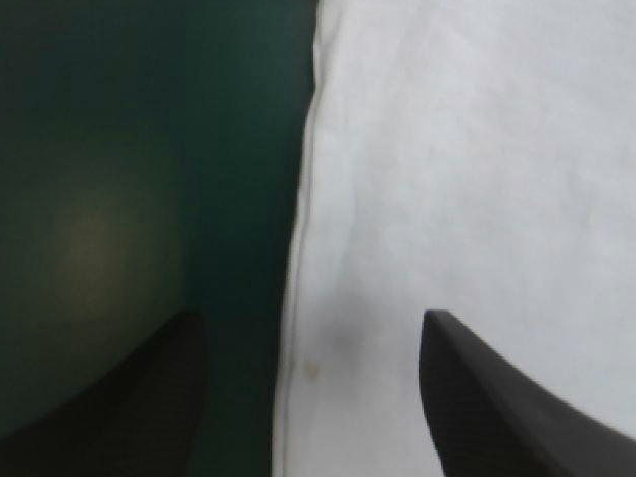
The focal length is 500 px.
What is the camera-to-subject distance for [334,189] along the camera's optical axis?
14.3 cm

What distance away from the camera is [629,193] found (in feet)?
0.480

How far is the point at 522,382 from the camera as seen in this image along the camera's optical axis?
0.285 feet

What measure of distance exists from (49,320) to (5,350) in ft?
0.051

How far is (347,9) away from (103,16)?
66 mm

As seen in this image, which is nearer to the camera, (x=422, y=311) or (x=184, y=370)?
(x=184, y=370)

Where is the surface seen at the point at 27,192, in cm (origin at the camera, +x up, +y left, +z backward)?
(1.3, 8.1, -14.2)

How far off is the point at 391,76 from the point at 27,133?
0.335ft

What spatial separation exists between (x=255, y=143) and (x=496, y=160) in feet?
0.225

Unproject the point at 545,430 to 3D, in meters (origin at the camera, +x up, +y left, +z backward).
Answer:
(-0.027, -0.032, -0.073)

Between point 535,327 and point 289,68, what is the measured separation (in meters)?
0.103

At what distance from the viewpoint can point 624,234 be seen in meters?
0.148

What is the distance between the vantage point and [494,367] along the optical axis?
0.092 m

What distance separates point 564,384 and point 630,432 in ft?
0.086

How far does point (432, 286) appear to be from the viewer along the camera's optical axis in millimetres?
149

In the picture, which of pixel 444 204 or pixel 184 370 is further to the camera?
pixel 444 204

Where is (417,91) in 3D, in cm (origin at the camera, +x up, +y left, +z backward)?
(4.1, -2.7, -13.9)

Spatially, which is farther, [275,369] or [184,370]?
[275,369]

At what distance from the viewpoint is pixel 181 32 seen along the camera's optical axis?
0.136 metres

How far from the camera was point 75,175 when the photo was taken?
0.141 m

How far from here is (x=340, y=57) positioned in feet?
0.445
